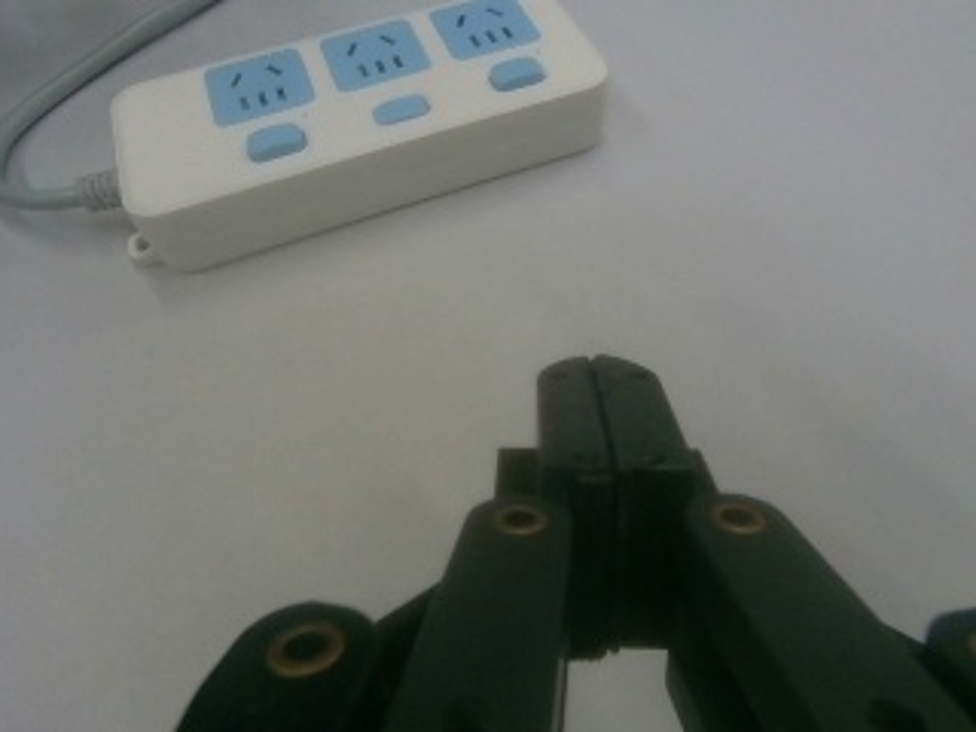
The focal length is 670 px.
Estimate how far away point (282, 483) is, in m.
0.188
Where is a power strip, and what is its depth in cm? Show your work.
Position in the image: (294, 138)
Opposite edges: (123, 188), (601, 63)
Size in the image = √((601 − 123)² + (188 − 63)²) = 494 px
Physical size ≈ 16.4 cm
Distance = focal length × physical size ÷ size in the image = 670 × 16.4 ÷ 494 = 22.2 cm
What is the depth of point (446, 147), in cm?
22.5
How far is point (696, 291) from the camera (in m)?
0.220
